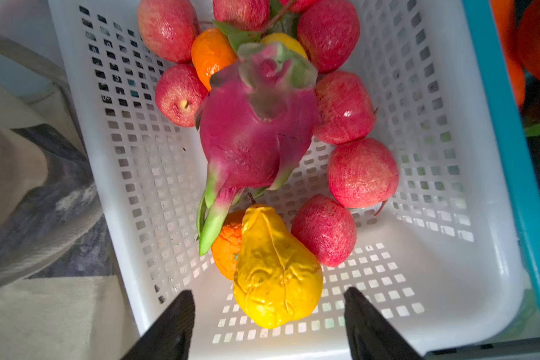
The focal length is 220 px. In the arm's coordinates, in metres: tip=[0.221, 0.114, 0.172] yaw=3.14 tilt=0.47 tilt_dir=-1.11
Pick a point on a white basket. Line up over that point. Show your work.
White basket: pixel (453, 292)
Spot straight below the gripper: (284, 244)
Offset right in the picture ≈ 0.115 m
Offset up in the picture ≈ -0.027 m
Picture right, in the arm's axes = (cos(yaw), sin(yaw)) = (cos(3.14), sin(3.14)) = (-1.000, 0.002)
Picture up, in the arm's axes = (-sin(yaw), cos(yaw)) = (-0.002, -1.000)
Move = offset right × picture right + offset up × picture up = 0.115 × (-1.000, 0.002) + (-0.027) × (-0.002, -1.000) = (-0.115, 0.027) m
Target = tip + move = (0.221, 0.114) + (-0.115, 0.027) = (0.106, 0.141) m
Distance to move = √((-0.115)² + 0.027²) = 0.118 m
Already lined up (within 0.02 m)? 0.118 ≥ 0.02, so no
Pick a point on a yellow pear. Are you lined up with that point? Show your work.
Yellow pear: pixel (273, 267)
Spot straight below the gripper: (284, 244)
Offset right in the picture ≈ -0.006 m
Offset up in the picture ≈ -0.012 m
Picture right, in the arm's axes = (cos(yaw), sin(yaw)) = (cos(3.14), sin(3.14)) = (-1.000, 0.002)
Picture up, in the arm's axes = (-sin(yaw), cos(yaw)) = (-0.002, -1.000)
Move = offset right × picture right + offset up × picture up = -0.006 × (-1.000, 0.002) + (-0.012) × (-0.002, -1.000) = (0.006, 0.012) m
Target = tip + move = (0.221, 0.114) + (0.006, 0.012) = (0.227, 0.126) m
Distance to move = √(0.006² + 0.012²) = 0.013 m
Lined up (within 0.02 m)? 0.013 < 0.02, so yes
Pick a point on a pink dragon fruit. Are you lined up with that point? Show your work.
Pink dragon fruit: pixel (256, 134)
Spot straight below the gripper: (284, 244)
Offset right in the picture ≈ -0.015 m
Offset up in the picture ≈ 0.073 m
Picture right, in the arm's axes = (cos(yaw), sin(yaw)) = (cos(3.14), sin(3.14)) = (-1.000, 0.002)
Picture up, in the arm's axes = (-sin(yaw), cos(yaw)) = (-0.002, -1.000)
Move = offset right × picture right + offset up × picture up = -0.015 × (-1.000, 0.002) + 0.073 × (-0.002, -1.000) = (0.015, -0.073) m
Target = tip + move = (0.221, 0.114) + (0.015, -0.073) = (0.236, 0.041) m
Distance to move = √(0.015² + (-0.073)²) = 0.075 m
Lined up (within 0.02 m)? 0.075 ≥ 0.02, so no
